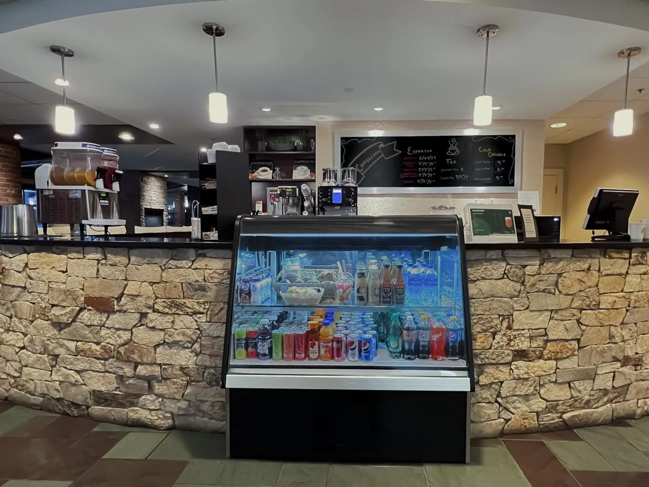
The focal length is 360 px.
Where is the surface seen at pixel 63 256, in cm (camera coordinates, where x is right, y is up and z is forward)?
(-163, -8, 226)

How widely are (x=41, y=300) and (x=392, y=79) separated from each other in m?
3.14

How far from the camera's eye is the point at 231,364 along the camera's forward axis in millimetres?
1891

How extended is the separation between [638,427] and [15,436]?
3.68 m

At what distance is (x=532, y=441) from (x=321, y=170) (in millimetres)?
3561

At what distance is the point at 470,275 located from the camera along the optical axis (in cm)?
204

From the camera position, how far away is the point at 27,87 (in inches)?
144

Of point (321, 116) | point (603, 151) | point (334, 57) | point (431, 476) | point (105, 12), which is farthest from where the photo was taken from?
point (603, 151)

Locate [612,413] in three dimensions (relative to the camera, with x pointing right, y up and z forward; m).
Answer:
(1.77, -1.04, 2.23)

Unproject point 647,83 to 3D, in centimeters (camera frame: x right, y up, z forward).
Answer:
(326, 161, 367)

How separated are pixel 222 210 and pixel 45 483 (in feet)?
5.26

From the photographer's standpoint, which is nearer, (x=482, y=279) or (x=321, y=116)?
(x=482, y=279)

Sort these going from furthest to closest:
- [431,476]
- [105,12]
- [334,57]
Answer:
[334,57]
[105,12]
[431,476]

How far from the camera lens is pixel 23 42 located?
248 cm

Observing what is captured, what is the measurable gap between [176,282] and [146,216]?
7902 millimetres

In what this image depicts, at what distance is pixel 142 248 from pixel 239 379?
0.97 metres

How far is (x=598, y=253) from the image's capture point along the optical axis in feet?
7.00

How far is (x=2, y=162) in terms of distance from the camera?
5694 millimetres

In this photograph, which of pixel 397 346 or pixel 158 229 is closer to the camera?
pixel 397 346

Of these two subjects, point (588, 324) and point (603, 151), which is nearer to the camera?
point (588, 324)

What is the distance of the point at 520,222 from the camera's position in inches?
100

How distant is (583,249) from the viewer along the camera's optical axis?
211cm

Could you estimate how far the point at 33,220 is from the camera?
3.06 meters
